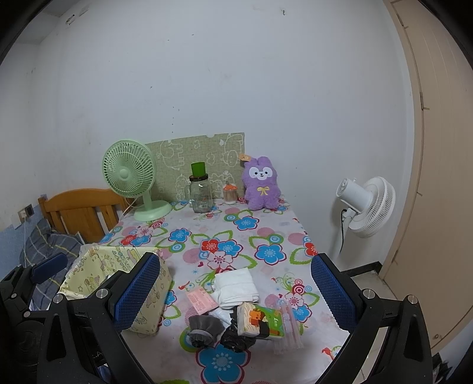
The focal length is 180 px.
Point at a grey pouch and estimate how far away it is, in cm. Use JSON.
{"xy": [206, 327], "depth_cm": 23.7}
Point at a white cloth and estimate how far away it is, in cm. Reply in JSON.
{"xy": [233, 287], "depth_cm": 29.4}
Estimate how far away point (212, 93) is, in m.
0.651
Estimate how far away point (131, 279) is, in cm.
7.7
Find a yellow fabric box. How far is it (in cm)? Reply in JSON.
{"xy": [91, 270], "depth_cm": 30.4}
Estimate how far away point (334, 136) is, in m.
0.717
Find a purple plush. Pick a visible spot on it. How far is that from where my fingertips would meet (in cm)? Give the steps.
Where the fingertips would meet: at (236, 252), depth ~ 12.9 cm
Purple plush: at (258, 177), depth ~ 68.5 cm
Forward = object depth - fingertip depth = 68.5 - 12.9 = 55.6 cm
Right of the fingertips ~ 8.9 cm
Down from the fingertips ~ -12.9 cm
Total distance = sqrt(forward**2 + right**2 + down**2) = sqrt(55.6**2 + 8.9**2 + (-12.9)**2) = 57.8 cm
